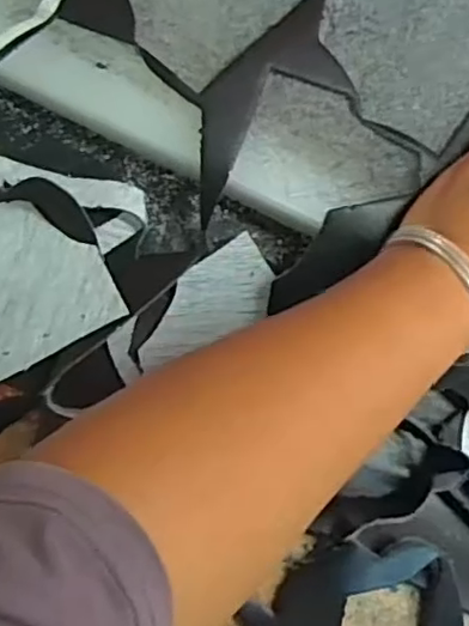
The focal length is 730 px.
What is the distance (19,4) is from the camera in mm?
345

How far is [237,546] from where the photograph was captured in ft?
0.792

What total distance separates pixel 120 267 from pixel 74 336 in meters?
0.044

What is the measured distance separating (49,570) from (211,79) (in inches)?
9.88

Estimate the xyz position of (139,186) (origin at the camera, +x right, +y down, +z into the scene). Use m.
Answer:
(-0.052, -0.069, 0.384)

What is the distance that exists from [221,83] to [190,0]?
47mm

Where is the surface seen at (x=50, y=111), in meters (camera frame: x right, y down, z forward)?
(-0.100, -0.110, 0.380)

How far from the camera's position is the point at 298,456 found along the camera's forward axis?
0.253 meters

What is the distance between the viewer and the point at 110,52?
0.349m

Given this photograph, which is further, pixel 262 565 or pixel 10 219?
pixel 10 219

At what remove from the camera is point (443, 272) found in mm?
309

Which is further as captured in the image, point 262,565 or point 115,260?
point 115,260

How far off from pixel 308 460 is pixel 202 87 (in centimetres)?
19.5

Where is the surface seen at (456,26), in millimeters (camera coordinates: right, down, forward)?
(112, -147, 374)

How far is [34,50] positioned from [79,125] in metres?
0.050

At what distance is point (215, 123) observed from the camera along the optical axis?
0.355 m

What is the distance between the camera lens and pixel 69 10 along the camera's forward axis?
1.137 ft

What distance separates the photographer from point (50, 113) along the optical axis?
382 mm

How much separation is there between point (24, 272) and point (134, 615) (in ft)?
0.664

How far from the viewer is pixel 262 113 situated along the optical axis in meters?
0.360
